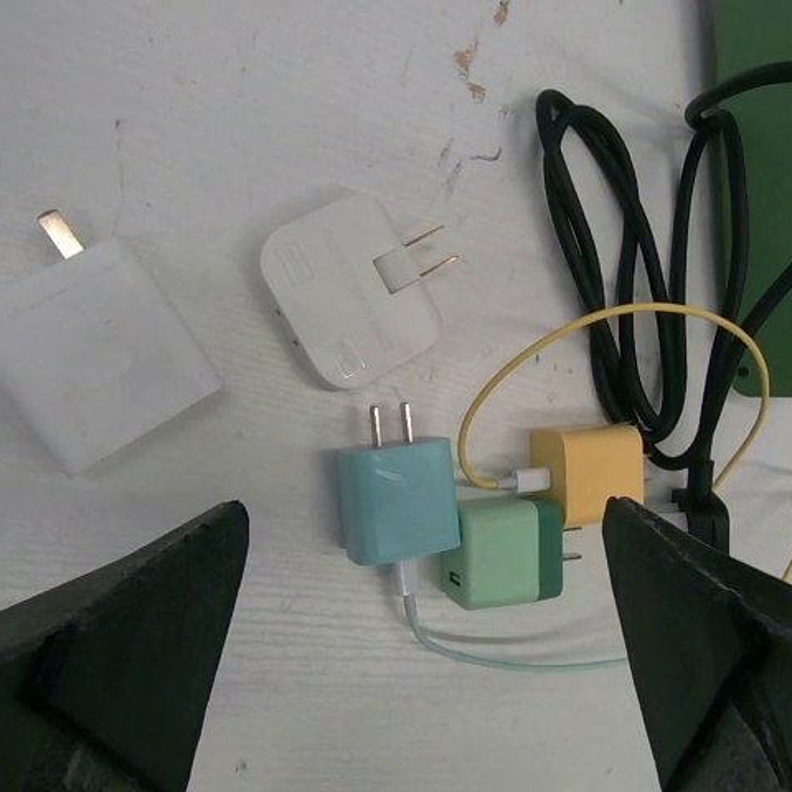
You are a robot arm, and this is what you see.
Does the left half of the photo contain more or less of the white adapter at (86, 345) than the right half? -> More.
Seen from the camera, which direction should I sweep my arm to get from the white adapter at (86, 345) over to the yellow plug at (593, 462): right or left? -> Right.
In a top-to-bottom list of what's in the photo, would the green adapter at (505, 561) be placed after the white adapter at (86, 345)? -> Yes.
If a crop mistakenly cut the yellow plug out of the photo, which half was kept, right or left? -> Left.
